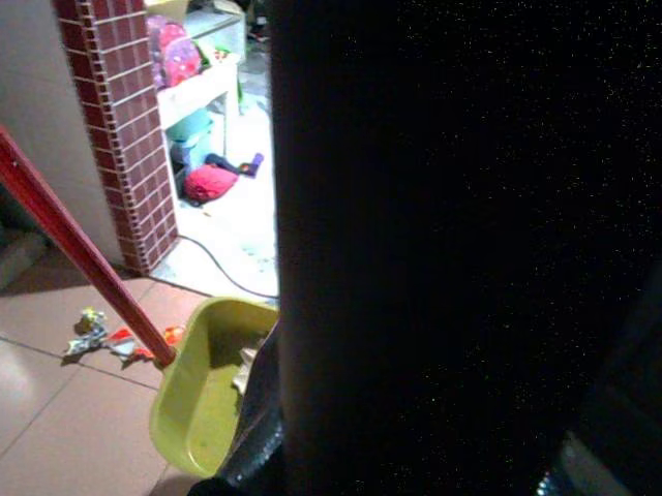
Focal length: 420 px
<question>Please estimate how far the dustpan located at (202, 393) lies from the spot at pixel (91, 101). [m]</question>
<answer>0.570</answer>
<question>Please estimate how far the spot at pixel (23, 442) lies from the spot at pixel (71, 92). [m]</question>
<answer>0.647</answer>
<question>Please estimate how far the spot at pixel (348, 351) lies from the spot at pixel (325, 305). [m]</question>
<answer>0.008</answer>
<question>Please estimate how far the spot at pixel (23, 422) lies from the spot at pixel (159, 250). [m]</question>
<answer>0.454</answer>
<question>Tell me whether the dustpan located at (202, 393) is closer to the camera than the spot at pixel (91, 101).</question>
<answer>yes</answer>
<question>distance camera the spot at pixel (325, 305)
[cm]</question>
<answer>6.1</answer>
